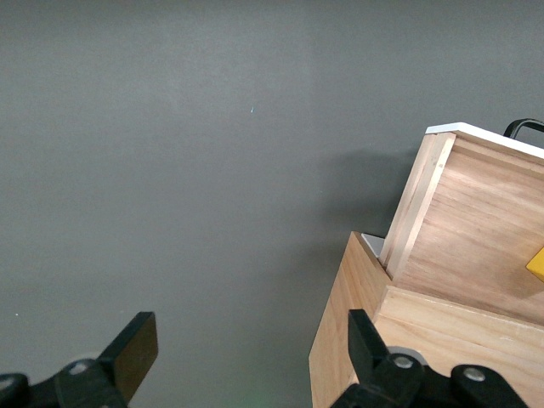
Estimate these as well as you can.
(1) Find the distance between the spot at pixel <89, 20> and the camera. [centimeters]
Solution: About 49.4cm
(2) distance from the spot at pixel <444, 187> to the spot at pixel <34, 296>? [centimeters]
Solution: About 72.0cm
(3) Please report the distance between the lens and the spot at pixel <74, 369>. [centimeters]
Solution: About 10.4cm
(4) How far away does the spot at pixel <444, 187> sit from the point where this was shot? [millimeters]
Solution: About 409mm
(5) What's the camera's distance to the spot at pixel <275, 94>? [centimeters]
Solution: About 50.7cm
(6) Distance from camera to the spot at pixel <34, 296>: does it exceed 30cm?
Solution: Yes
